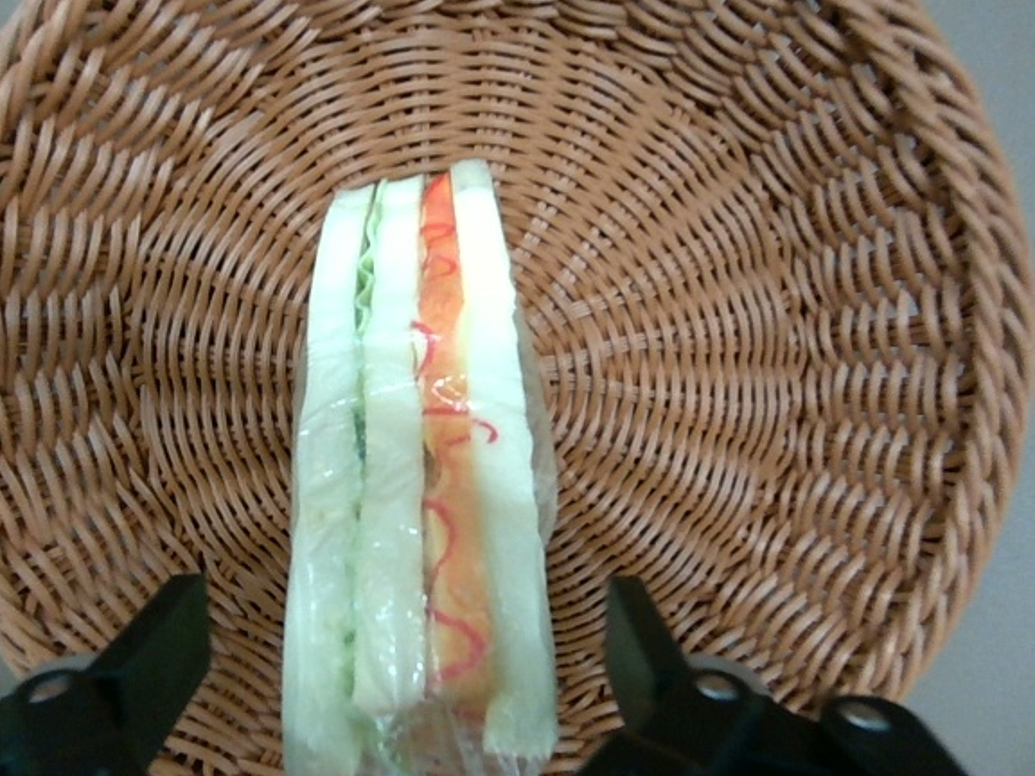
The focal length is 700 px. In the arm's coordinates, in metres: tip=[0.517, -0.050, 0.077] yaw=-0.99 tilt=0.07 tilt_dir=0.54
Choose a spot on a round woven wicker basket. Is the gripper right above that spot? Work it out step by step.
Round woven wicker basket: pixel (748, 340)
Where the gripper would land: (413, 589)
Gap right in the picture ≈ 0.101 m
Gap up in the picture ≈ 0.054 m
Picture right, in the arm's axes = (cos(yaw), sin(yaw)) = (cos(-0.99), sin(-0.99)) = (0.549, -0.836)
Picture up, in the arm's axes = (-sin(yaw), cos(yaw)) = (0.836, 0.549)
Move = gap right × picture right + gap up × picture up = 0.101 × (0.549, -0.836) + 0.054 × (0.836, 0.549) = (0.101, -0.055) m
New position = tip + move = (0.517, -0.050) + (0.101, -0.055) = (0.618, -0.105) m
Length of the move = √(0.101² + (-0.055)²) = 0.115 m
Lined up (within 0.02 m)? 0.115 ≥ 0.02, so no
